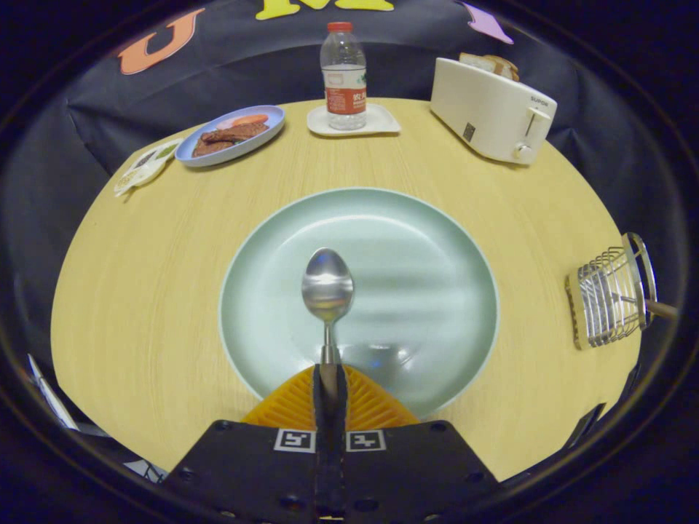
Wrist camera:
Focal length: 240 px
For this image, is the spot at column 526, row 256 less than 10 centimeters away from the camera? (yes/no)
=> No
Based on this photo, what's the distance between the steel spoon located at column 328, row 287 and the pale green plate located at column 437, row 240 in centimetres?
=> It comes to 9.9 centimeters.
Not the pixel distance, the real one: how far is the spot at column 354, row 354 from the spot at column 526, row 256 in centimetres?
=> Roughly 20.1 centimeters.
